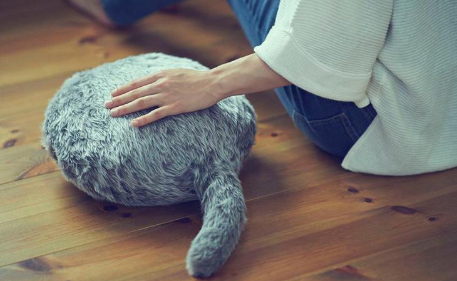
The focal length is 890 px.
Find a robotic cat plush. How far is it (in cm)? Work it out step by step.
Location: (155, 152)
Edges: (56, 94), (245, 207)
Apparent size = √((245 − 56)² + (207 − 94)²) = 220 px
True size ≈ 33.0 cm
Depth = focal length × true size / apparent size = 890 × 33.0 / 220 = 133.5 cm
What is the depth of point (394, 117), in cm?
132.1
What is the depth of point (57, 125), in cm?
135.6
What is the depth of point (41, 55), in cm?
184.7
